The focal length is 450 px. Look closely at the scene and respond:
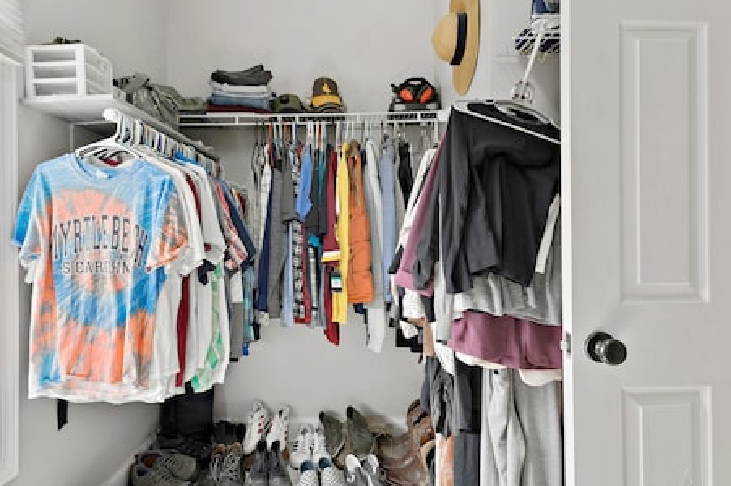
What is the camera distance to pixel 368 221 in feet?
6.75

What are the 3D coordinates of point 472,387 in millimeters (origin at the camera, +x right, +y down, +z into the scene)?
(324, 445, 1386)

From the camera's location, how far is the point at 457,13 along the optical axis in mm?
1674

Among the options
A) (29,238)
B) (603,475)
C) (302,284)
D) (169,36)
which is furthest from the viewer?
(169,36)

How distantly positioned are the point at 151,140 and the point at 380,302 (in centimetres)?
117

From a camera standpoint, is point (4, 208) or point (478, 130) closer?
point (478, 130)

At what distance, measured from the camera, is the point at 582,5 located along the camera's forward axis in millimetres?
955

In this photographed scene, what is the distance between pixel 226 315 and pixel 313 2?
1.89 m

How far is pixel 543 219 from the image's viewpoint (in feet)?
3.55

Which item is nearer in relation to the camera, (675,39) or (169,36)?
(675,39)

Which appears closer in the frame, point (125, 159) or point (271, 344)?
point (125, 159)

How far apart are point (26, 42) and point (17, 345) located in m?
1.00

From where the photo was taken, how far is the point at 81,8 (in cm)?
173

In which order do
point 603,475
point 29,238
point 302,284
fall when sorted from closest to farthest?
point 603,475 → point 29,238 → point 302,284

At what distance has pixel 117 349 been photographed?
1342 mm

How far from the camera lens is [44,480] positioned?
58.7 inches

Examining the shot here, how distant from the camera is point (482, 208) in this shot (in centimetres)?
103

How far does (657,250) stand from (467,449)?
0.82 metres

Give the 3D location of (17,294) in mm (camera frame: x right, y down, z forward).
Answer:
(-1111, 162, 1364)

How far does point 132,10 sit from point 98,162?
1.07 meters

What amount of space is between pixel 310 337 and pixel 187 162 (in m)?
1.29

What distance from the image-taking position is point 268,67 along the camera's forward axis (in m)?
2.54

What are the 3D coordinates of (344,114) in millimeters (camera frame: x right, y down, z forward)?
(-110, -642, 2220)
